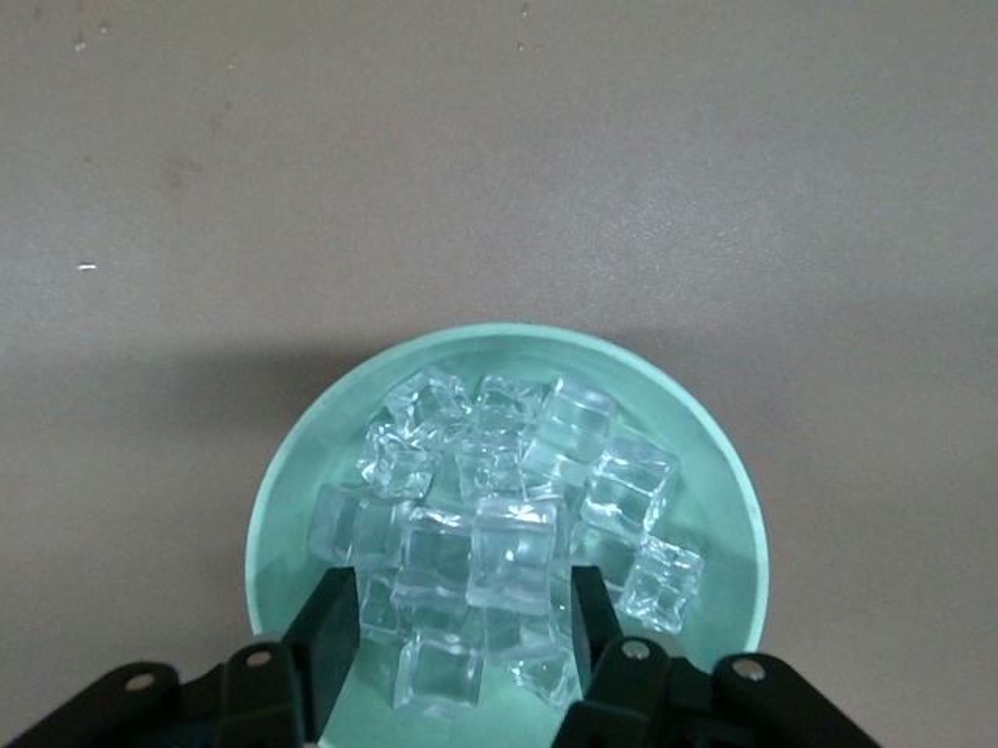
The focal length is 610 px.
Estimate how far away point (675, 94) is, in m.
0.193
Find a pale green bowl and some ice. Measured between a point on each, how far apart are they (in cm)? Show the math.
Pale green bowl: at (714, 515), depth ≈ 16.5 cm
Ice: at (663, 583), depth ≈ 17.8 cm
Gap across the image ≈ 2.6 cm
Depth gap = 17.8 − 16.5 = 1.3 cm
Distance = √(gap across the image² + depth gap²) = √(2.6² + 1.3²) = 2.9 cm
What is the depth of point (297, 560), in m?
0.173
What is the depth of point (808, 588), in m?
0.209
